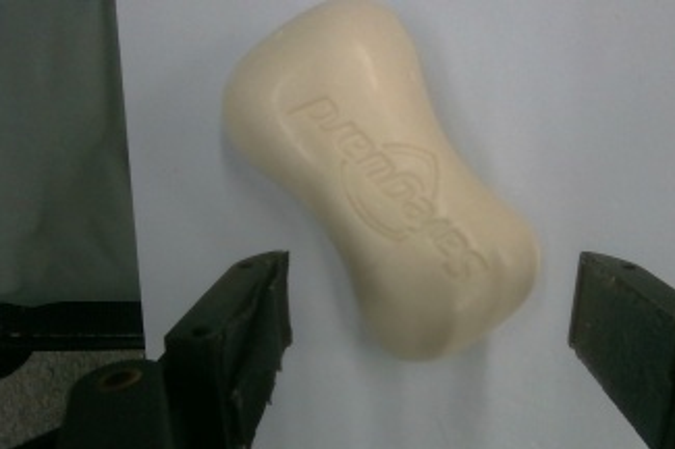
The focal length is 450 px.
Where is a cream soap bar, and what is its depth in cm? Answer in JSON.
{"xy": [381, 181], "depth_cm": 10.6}
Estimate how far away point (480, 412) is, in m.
0.152
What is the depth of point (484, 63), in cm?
13.2
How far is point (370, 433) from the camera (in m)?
0.150
